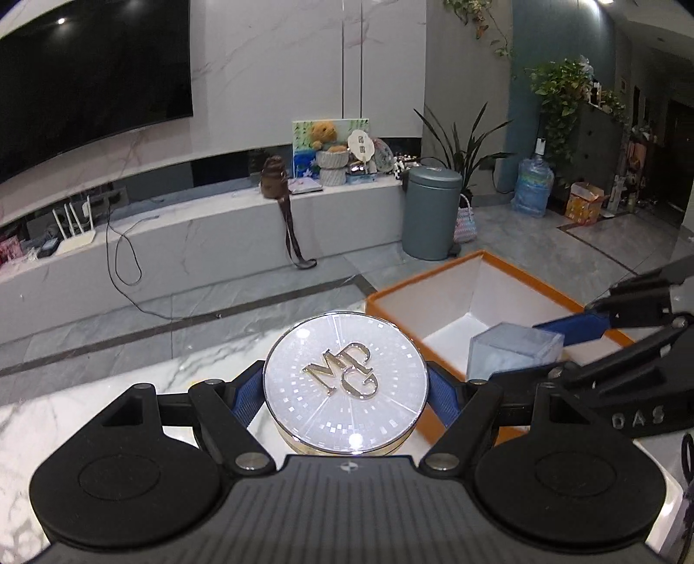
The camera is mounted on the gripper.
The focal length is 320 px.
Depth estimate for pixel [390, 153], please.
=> Roughly 1.576 meters from the viewpoint.
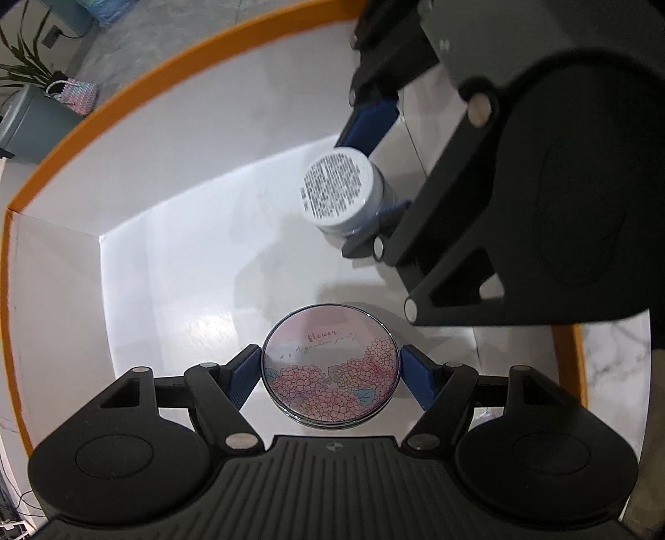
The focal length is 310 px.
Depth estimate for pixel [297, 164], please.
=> Roughly 0.202 meters from the viewpoint.
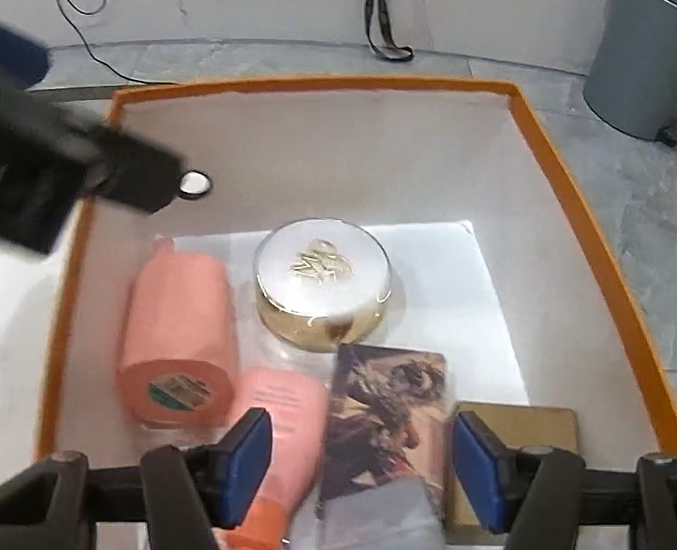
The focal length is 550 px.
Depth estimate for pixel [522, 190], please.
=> Roughly 0.279 meters from the viewpoint.
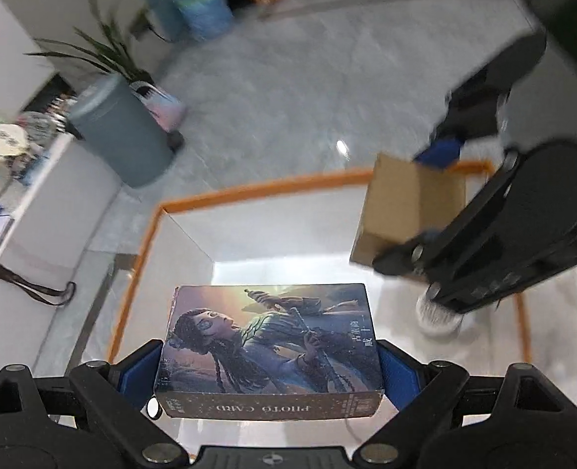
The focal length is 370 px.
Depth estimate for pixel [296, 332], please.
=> Roughly 0.139 meters from the viewpoint.
